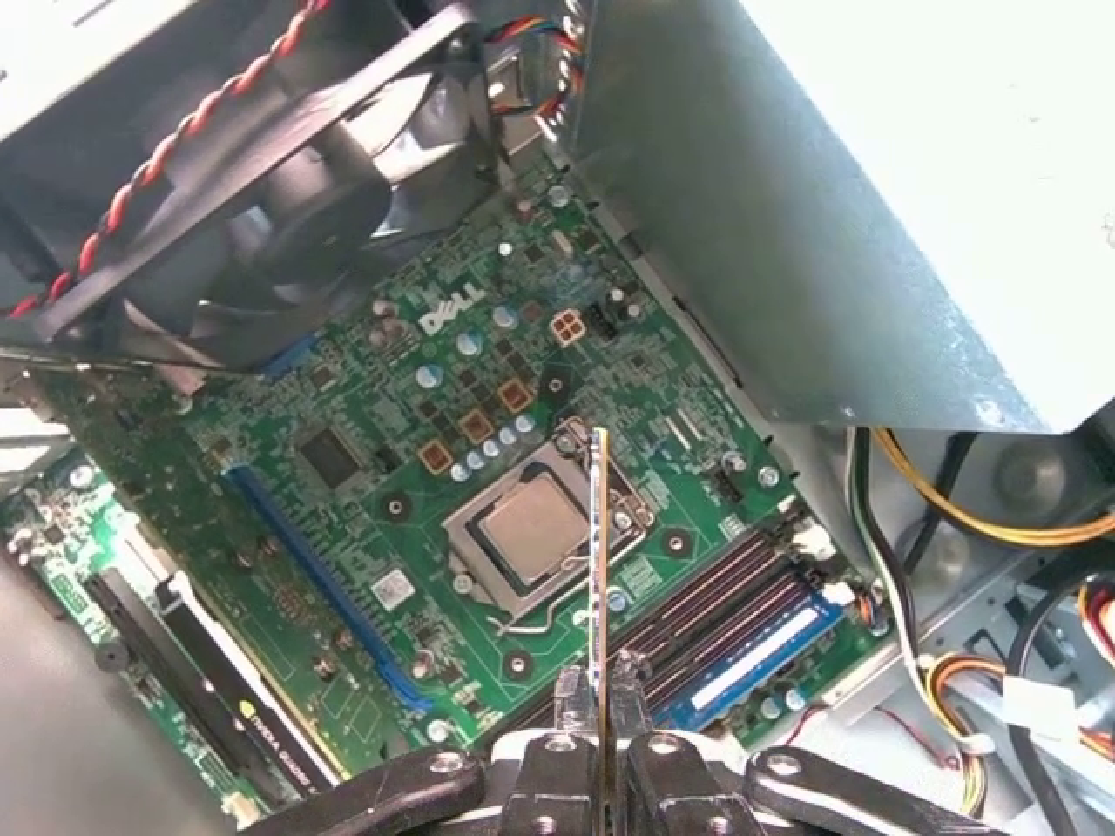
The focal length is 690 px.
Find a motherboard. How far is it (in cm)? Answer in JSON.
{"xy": [366, 505], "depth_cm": 25.7}
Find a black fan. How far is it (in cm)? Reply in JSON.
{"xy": [304, 195], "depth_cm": 14.2}
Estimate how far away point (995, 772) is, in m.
0.26
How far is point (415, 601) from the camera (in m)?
0.26
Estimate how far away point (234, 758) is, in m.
0.25
